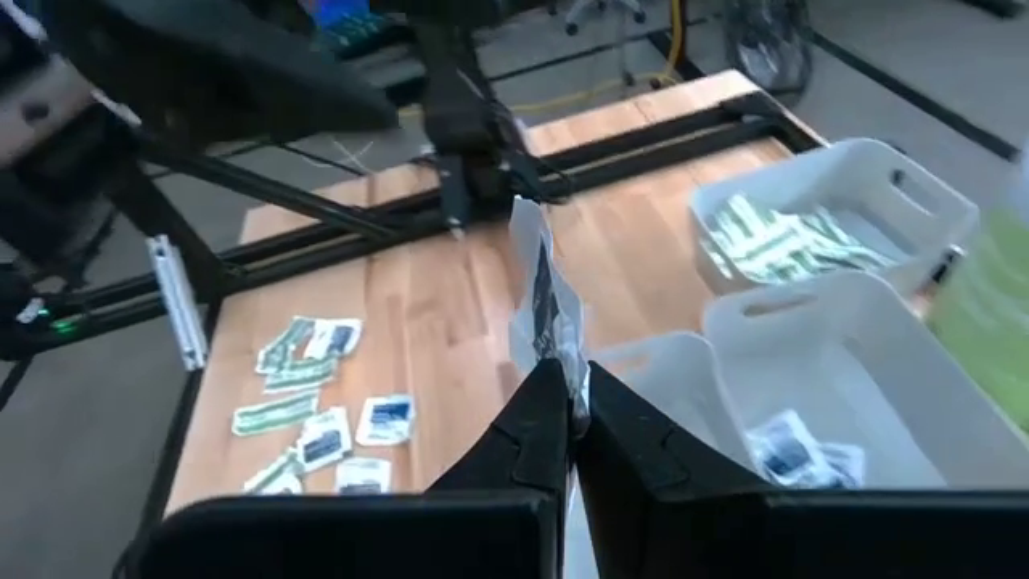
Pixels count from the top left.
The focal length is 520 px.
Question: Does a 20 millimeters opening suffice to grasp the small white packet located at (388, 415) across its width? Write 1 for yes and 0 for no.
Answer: 0

